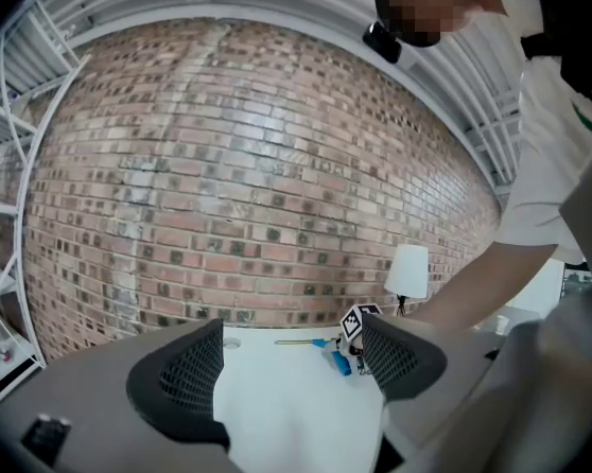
In this photo, of the squeegee at (335,360) and pixel (299,173), the one closer to the camera is the squeegee at (335,360).
Looking through the camera, pixel (170,256) is about 45.2 cm away.
Pixel (236,355) appears at a camera distance of 37.0 cm.
From the viewpoint of this photo, pixel (221,185) is 50.2 cm away.
Pixel (421,122) appears at a camera distance of 88.8 cm.
